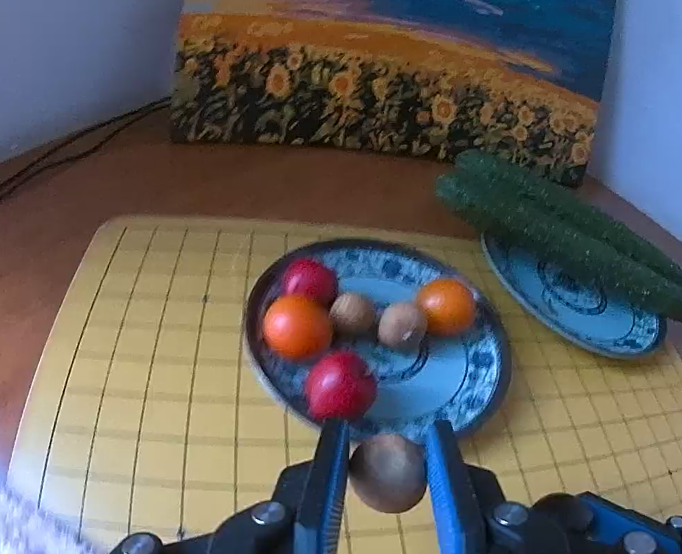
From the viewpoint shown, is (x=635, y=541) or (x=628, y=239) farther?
(x=628, y=239)

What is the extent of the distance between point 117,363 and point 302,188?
0.703ft

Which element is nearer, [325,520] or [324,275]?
[325,520]

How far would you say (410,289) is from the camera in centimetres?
27.3

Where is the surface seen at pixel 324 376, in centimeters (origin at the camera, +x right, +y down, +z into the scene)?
(-0.7, 4.2, 18.0)

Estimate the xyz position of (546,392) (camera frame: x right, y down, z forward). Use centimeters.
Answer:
(12.5, 6.9, 23.3)

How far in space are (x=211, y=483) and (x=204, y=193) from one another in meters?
0.24

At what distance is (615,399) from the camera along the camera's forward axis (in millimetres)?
237

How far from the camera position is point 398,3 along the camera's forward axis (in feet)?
1.21

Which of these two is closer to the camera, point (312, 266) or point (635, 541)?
point (635, 541)

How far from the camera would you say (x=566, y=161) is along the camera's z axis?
47.4cm

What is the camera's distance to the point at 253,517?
0.08 m

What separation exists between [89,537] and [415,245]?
282 millimetres

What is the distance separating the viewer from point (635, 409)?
0.23 metres

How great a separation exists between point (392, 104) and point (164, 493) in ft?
1.29

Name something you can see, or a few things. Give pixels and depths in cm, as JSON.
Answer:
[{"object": "blue-patterned plate", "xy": [472, 373], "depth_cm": 22.9}]

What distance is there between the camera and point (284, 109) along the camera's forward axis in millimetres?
398

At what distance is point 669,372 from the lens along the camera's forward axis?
0.870ft
